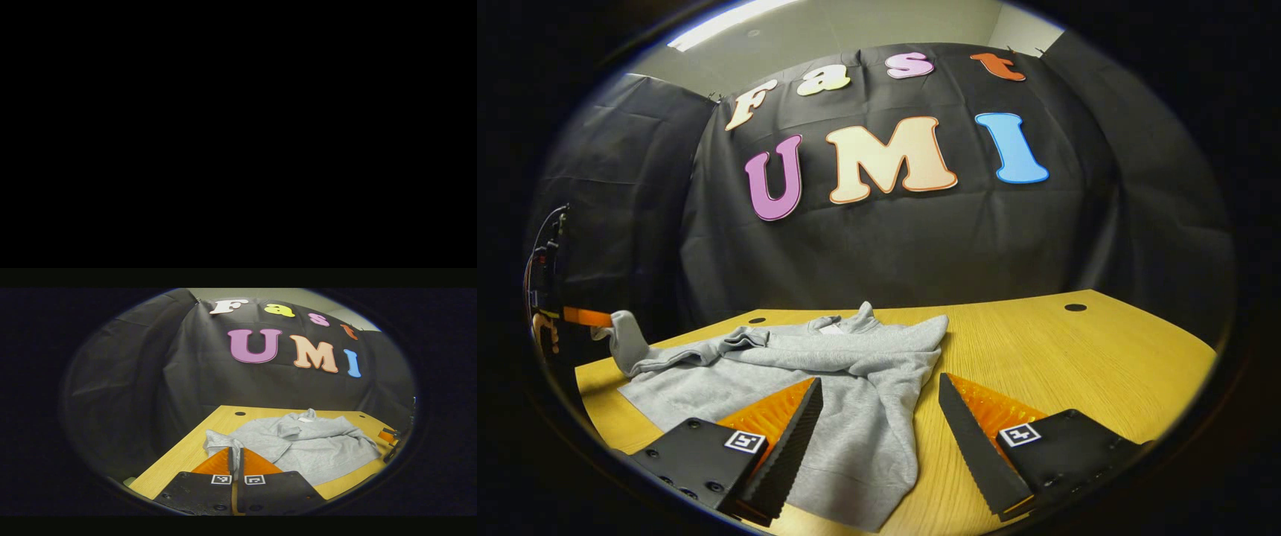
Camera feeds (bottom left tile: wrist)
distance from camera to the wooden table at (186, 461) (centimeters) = 26.7
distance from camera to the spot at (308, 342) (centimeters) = 55.2
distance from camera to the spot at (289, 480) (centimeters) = 6.1
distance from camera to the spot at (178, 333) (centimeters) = 57.8
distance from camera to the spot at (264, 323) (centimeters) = 54.7
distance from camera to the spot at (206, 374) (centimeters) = 67.4
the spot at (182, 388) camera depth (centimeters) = 69.9
